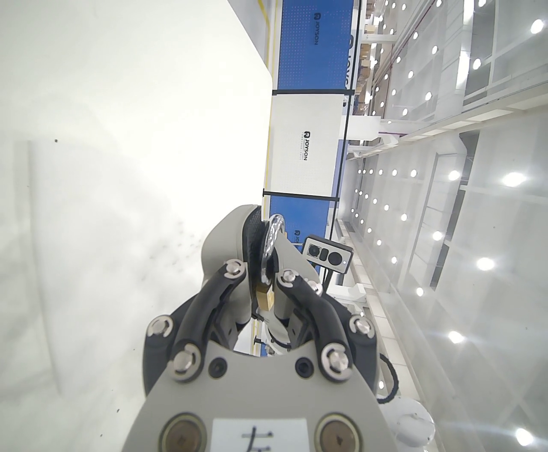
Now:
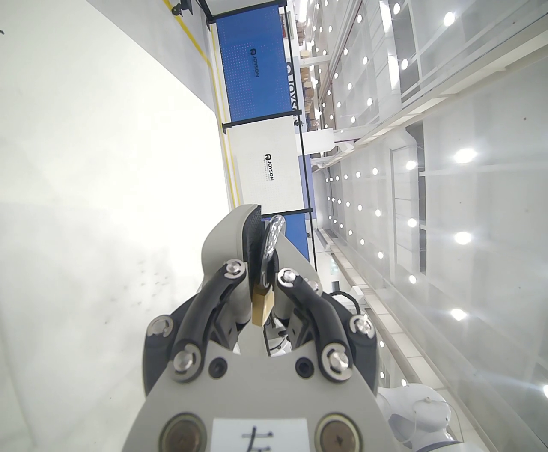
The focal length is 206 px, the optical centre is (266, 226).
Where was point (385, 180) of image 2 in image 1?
[422, 185]
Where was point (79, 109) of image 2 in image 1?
[144, 47]
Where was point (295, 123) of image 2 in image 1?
[344, 104]
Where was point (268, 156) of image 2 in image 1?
[307, 133]
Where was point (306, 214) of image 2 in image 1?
[332, 202]
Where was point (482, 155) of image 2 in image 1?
[532, 182]
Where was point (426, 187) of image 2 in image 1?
[463, 203]
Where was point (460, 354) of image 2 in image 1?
[445, 374]
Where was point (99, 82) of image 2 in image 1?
[169, 20]
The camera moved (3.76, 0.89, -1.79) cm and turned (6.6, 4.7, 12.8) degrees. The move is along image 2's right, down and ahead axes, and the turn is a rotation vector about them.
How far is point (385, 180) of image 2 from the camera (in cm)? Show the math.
In image 1: (422, 185)
Lens distortion: small
Corrected for the turn = (422, 185) rotated by (-6.6, -4.7, -12.8) degrees = (385, 182)
Disparity in y = 182 − 180 = 2 px, too small to triangulate
Estimated depth ≈ 928.5 cm
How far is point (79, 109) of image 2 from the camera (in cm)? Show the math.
In image 1: (144, 47)
Lens distortion: too large to triangulate
Estimated depth ≈ 20.1 cm
